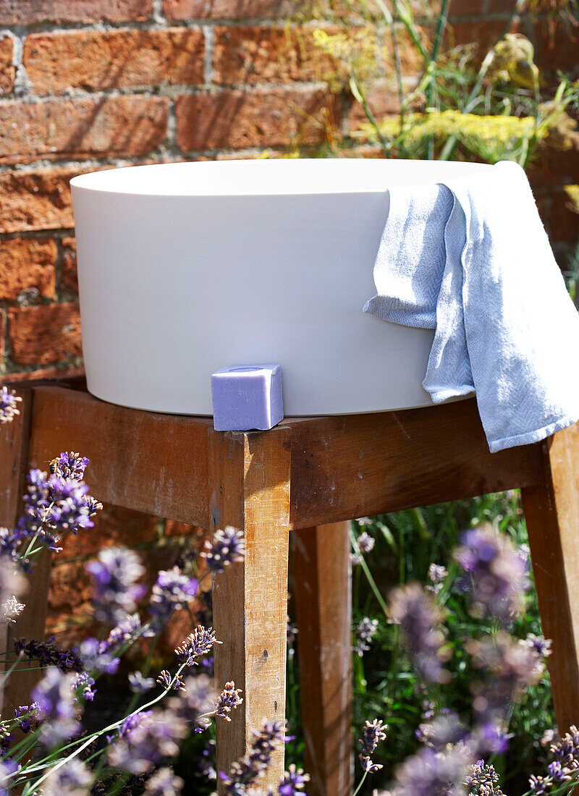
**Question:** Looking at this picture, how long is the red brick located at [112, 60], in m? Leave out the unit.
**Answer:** 0.21

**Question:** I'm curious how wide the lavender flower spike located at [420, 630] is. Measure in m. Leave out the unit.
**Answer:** 0.03

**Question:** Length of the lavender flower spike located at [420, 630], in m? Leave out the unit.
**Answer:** 0.07

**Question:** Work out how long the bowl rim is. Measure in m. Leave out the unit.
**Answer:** 0.44

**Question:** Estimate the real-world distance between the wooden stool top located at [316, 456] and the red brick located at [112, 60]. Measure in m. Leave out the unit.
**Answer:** 0.67

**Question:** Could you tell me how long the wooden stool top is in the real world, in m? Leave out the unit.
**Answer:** 0.46

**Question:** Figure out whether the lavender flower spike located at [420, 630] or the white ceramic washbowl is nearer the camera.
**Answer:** lavender flower spike

